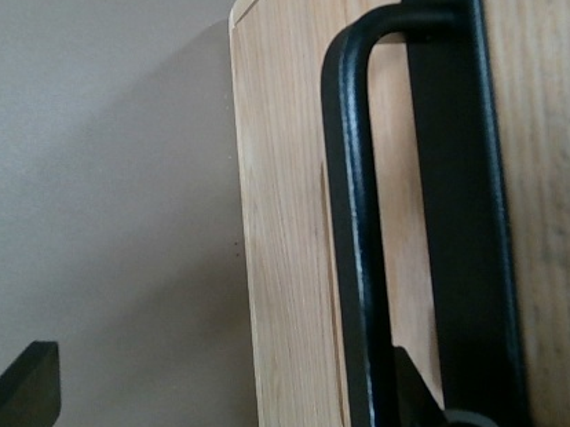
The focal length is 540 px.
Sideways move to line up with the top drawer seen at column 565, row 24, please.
From here, 73 mm right.
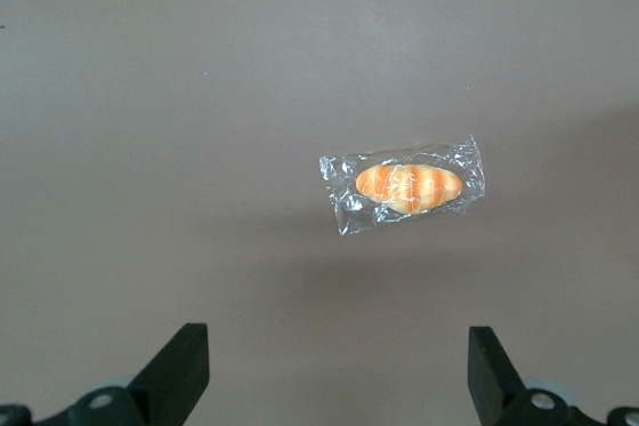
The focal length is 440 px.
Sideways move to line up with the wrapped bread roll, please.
From here, 63 mm right.
